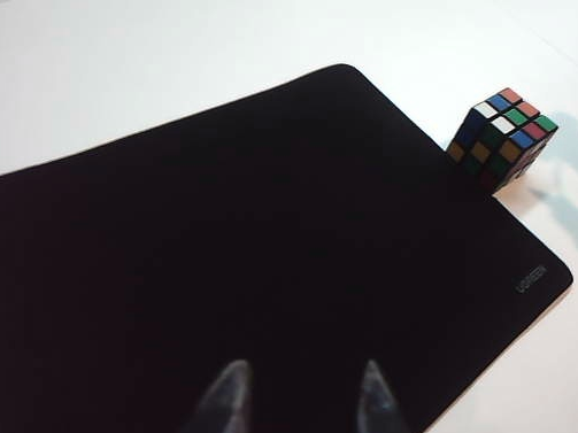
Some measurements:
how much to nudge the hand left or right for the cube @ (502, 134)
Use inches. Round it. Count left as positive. -5
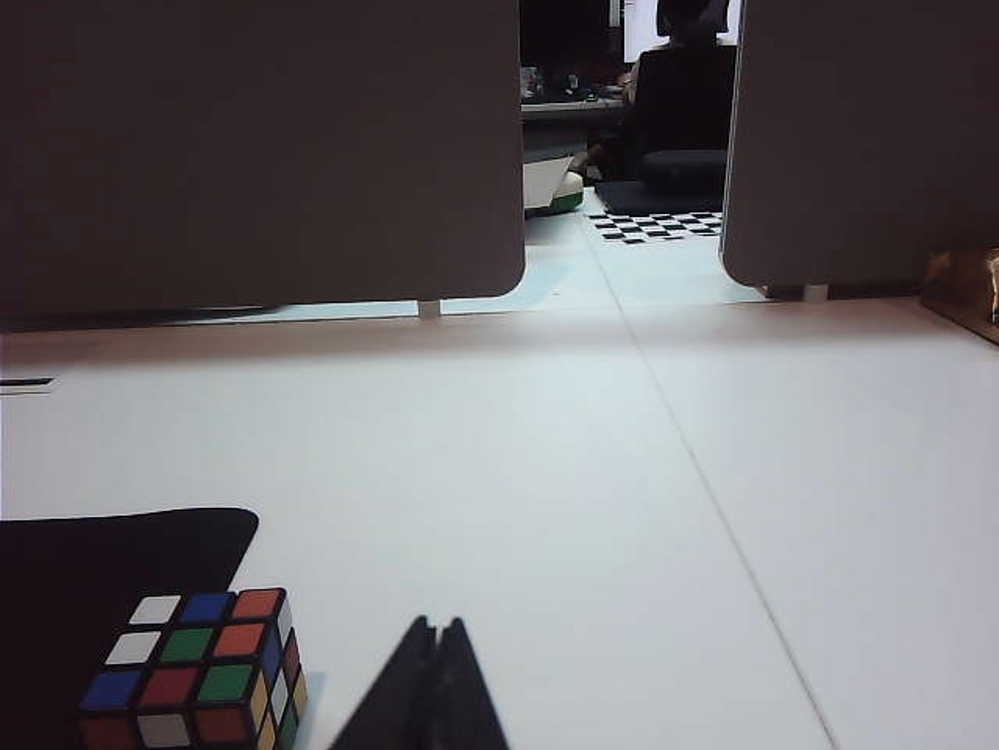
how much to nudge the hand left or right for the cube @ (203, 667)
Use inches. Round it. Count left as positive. 4
